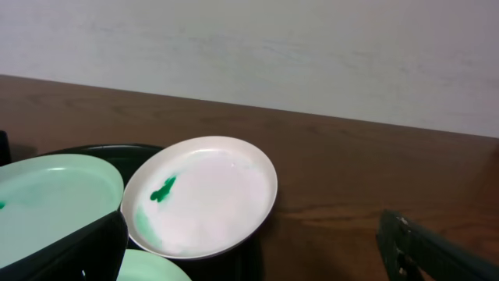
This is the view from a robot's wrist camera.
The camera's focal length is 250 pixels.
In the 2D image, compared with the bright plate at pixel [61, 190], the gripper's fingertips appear lower.
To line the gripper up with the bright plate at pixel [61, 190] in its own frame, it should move 24.2 centimeters left and 12.3 centimeters down.
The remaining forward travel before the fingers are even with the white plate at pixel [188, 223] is 15.4 centimeters.
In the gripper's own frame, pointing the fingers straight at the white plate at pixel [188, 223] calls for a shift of 6.9 centimeters left and 13.9 centimeters down.
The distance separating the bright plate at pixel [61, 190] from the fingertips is 33.3 centimeters.
